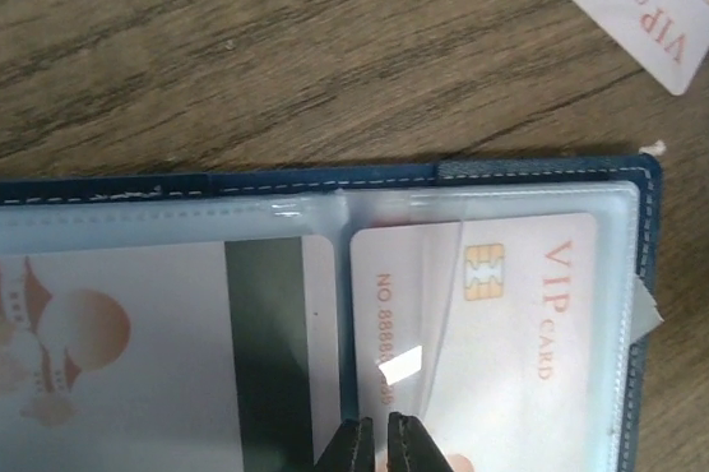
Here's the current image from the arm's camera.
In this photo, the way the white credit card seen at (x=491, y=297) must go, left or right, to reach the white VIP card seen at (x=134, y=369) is left.
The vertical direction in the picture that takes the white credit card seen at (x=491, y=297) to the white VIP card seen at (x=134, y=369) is down.
